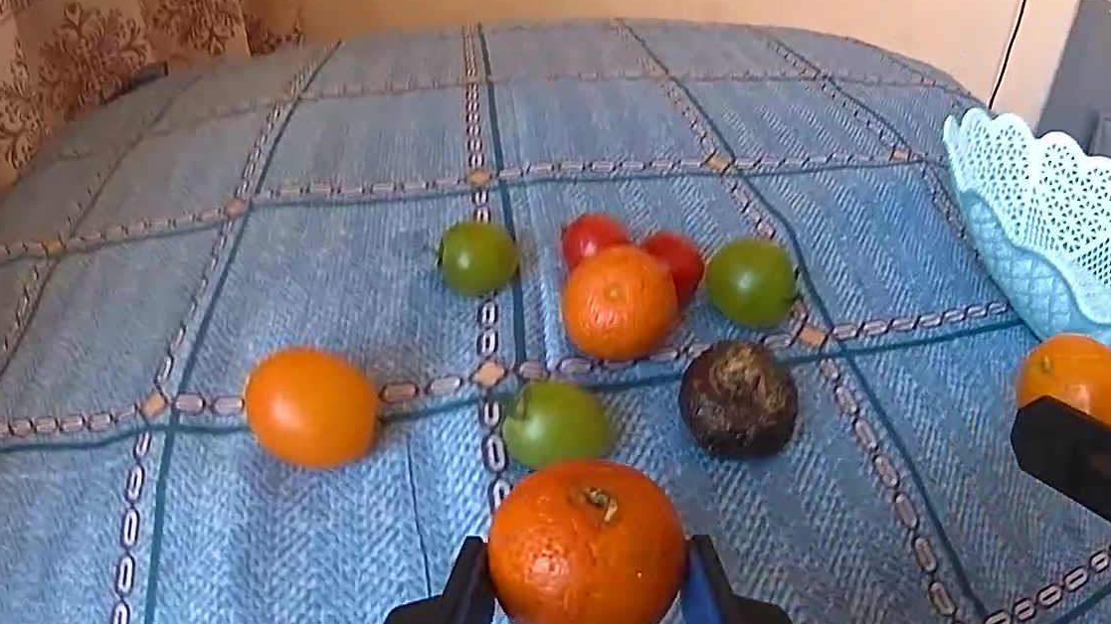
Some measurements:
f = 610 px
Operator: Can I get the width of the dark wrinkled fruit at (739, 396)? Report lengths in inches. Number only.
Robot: 1.5
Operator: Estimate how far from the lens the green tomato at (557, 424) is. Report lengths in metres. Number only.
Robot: 0.171
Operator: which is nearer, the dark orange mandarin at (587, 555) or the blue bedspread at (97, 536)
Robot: dark orange mandarin
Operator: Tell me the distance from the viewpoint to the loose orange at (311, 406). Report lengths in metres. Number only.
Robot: 0.164
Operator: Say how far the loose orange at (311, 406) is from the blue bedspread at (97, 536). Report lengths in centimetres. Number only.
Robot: 9.5
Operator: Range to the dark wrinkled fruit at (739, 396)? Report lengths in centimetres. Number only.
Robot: 18.2
